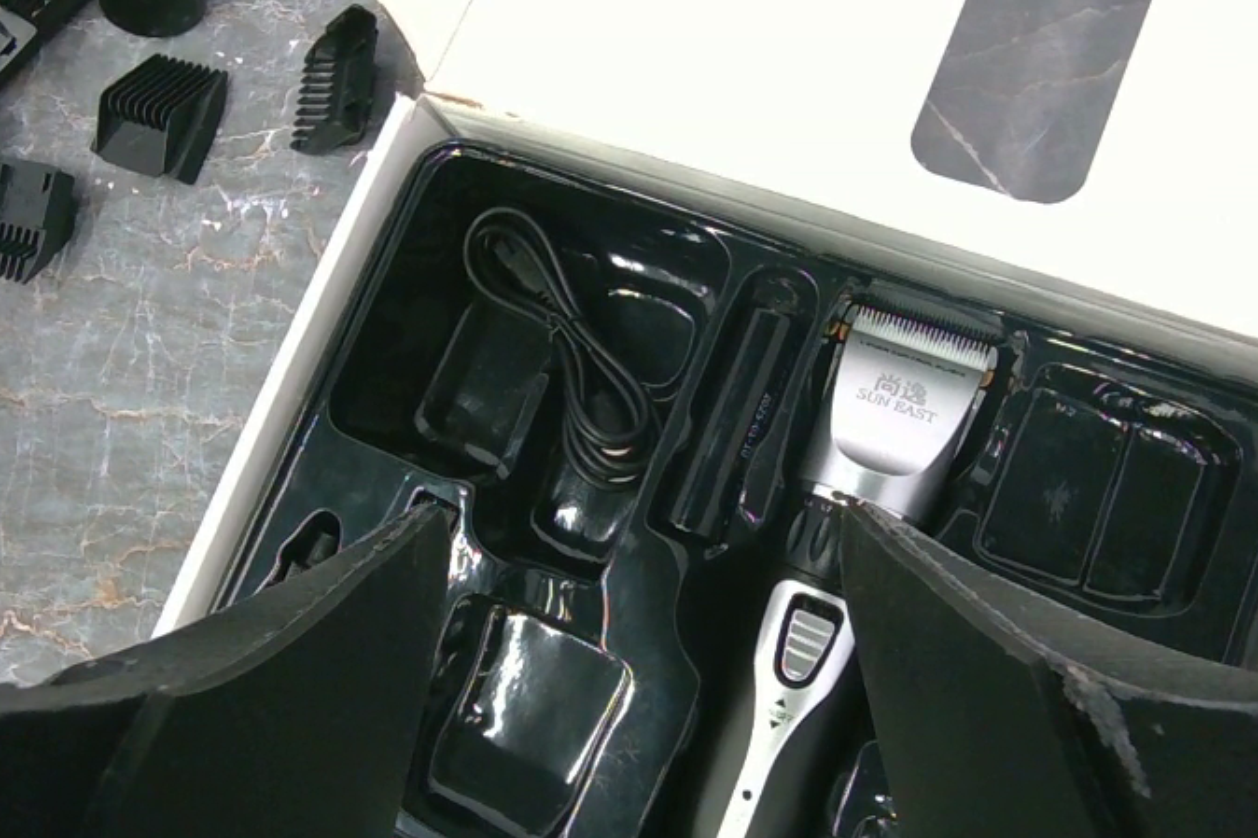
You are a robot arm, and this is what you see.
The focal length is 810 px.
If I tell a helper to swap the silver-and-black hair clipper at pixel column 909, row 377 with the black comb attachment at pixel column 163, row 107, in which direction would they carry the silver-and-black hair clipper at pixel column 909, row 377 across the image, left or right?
left
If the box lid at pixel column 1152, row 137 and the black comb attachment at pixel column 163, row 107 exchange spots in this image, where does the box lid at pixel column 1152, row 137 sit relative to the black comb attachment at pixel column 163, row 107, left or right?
left
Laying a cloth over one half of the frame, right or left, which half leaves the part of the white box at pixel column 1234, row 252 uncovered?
left
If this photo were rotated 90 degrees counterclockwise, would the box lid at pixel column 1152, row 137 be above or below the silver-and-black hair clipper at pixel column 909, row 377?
above
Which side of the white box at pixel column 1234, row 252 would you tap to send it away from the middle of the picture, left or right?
left
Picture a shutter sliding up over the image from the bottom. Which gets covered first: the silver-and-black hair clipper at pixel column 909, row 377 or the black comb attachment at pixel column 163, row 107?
the silver-and-black hair clipper
